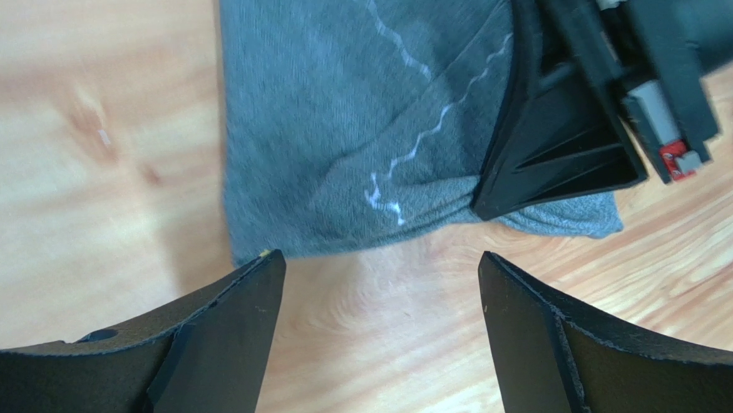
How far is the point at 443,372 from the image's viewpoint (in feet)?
0.735

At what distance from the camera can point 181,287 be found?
190 millimetres

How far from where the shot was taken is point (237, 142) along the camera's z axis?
0.660 ft

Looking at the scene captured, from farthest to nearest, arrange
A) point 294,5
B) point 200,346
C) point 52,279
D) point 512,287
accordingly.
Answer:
point 294,5 > point 52,279 > point 512,287 > point 200,346

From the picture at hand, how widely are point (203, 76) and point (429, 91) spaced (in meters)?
0.118

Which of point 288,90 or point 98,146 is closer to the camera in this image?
point 98,146

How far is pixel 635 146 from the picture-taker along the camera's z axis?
15.5 centimetres

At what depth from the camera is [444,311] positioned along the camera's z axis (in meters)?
0.227

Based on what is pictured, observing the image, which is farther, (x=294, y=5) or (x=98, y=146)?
(x=294, y=5)

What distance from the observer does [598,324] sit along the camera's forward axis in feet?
0.269

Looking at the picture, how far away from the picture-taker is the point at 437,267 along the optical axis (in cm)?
22.9

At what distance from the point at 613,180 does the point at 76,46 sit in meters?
0.246

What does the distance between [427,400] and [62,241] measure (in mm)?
193

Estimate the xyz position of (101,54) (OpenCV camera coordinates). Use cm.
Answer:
(-12.0, -6.9, 18.9)

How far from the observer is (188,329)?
0.265 ft

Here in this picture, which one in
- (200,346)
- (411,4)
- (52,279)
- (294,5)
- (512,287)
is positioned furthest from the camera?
(411,4)

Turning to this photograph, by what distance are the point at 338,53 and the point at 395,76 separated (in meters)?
0.033

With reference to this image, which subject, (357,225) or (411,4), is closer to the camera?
(357,225)

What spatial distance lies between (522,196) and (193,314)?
0.163m

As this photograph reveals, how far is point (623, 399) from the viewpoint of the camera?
0.059 m

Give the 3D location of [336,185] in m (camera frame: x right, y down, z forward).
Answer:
(-0.015, -0.011, 0.207)

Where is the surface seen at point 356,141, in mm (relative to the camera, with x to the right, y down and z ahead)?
(-5, -34, 217)

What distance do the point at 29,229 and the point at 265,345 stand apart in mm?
123
